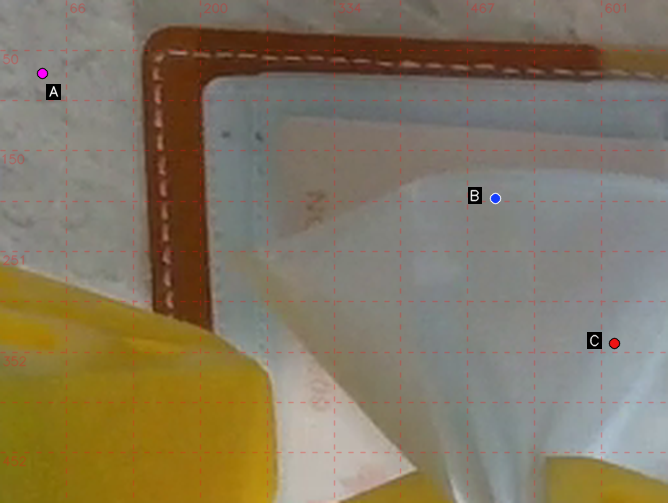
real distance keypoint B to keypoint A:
7.2 cm
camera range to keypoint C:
11.0 cm
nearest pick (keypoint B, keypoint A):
keypoint B
